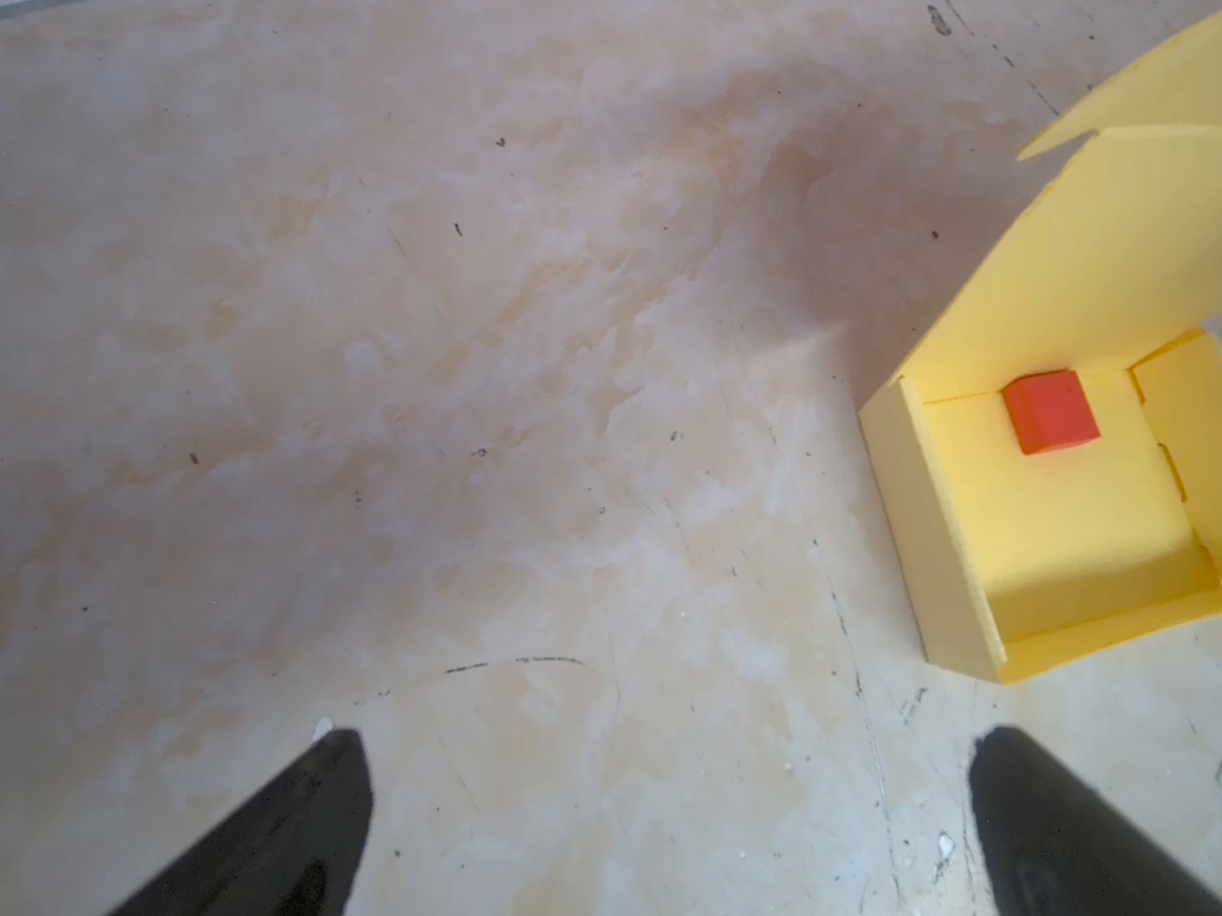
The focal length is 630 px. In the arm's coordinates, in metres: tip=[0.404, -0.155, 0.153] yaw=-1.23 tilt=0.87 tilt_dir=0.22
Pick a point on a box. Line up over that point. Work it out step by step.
Box: pixel (947, 534)
Spot straight below the gripper: (614, 725)
Gap right in the image ≈ 0.115 m
Gap up in the image ≈ 0.058 m
Image right, in the arm's axes = (cos(yaw), sin(yaw)) = (cos(-1.23), sin(-1.23)) = (0.334, -0.942)
Image up, in the arm's axes = (-sin(yaw), cos(yaw)) = (0.942, 0.334)
Move = gap right × image right + gap up × image up = 0.115 × (0.334, -0.942) + 0.058 × (0.942, 0.334) = (0.093, -0.089) m
New position = tip + move = (0.404, -0.155) + (0.093, -0.089) = (0.497, -0.244) m
Length of the move = √(0.093² + (-0.089)²) = 0.129 m
Lined up already (within 0.02 m)? 0.129 ≥ 0.02, so no
